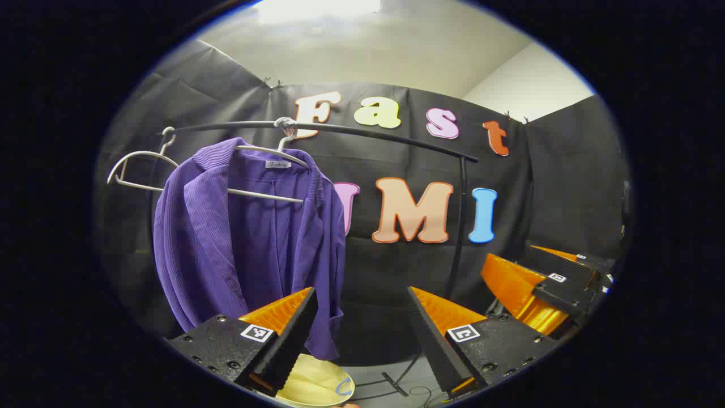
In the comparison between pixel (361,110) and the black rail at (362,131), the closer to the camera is the black rail at (362,131).
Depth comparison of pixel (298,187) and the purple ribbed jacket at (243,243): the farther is pixel (298,187).
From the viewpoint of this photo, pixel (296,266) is 0.343 meters away.
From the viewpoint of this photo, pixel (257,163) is 0.291 meters away.
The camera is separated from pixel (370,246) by 0.749 meters.
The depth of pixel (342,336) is 0.703 meters.
